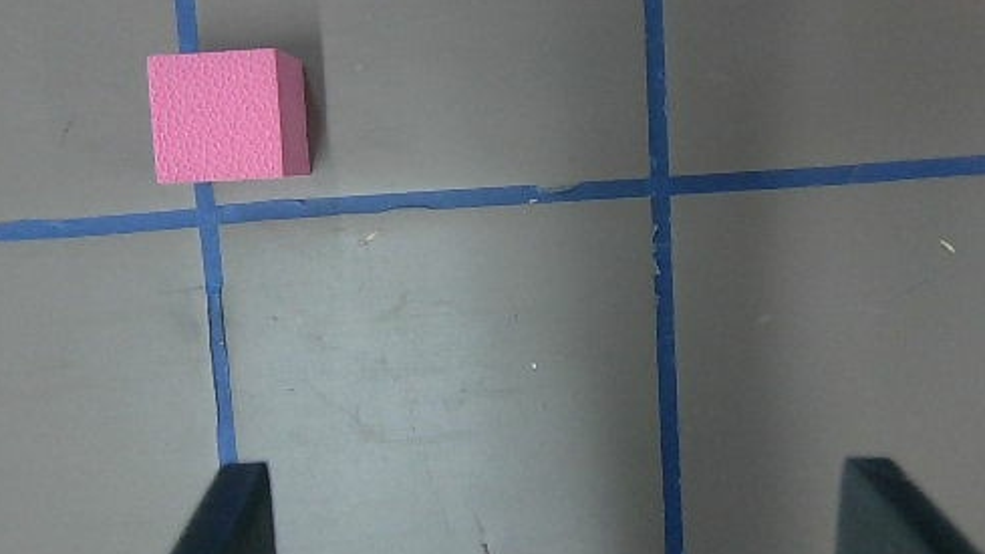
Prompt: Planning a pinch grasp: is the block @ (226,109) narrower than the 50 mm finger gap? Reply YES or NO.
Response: NO

